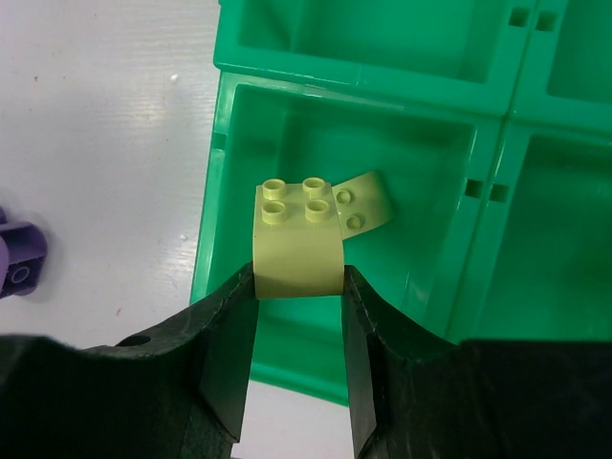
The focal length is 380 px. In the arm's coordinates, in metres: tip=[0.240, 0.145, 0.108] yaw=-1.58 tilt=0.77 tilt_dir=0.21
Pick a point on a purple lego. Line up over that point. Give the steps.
Purple lego: pixel (22, 239)
Spot straight below the gripper: (300, 274)
Gap right in the picture ≈ -0.230 m
Gap up in the picture ≈ -0.005 m (measured parallel to the ground, though from here the point appears above the landing spot)
Picture right, in the arm's axes = (cos(yaw), sin(yaw)) = (cos(-1.58), sin(-1.58)) = (-0.009, -1.000)
Picture up, in the arm's axes = (-sin(yaw), cos(yaw)) = (1.000, -0.009)
Move = gap right * picture right + gap up * picture up = -0.230 * (-0.009, -1.000) + (-0.005) * (1.000, -0.009) = (-0.003, 0.230) m
Target = tip + move = (0.240, 0.145) + (-0.003, 0.230) = (0.237, 0.375) m
Length of the move = sqrt((-0.003)^2 + 0.230^2) = 0.230 m
Lined up before the move (within 0.02 m)? 0.230 >= 0.02, so no
